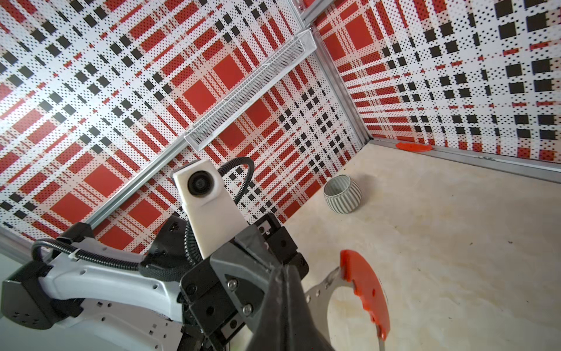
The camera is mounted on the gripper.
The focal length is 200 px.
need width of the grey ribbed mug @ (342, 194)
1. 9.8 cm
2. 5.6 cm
1.
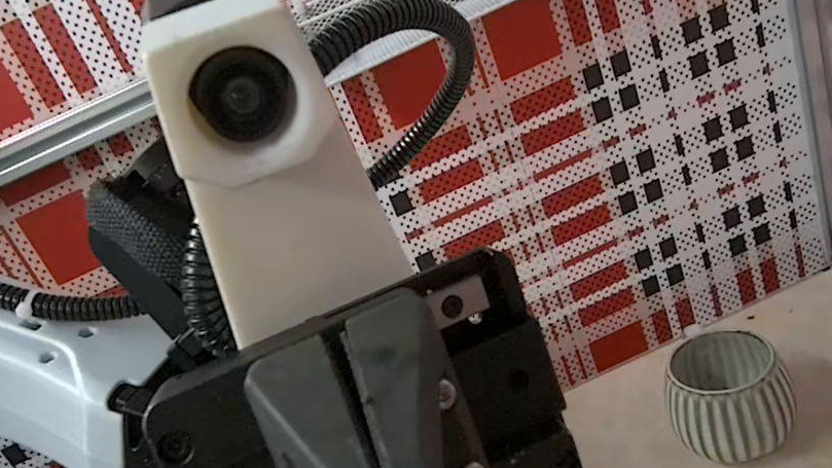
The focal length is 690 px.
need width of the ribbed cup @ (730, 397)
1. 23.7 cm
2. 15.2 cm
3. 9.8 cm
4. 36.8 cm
3.
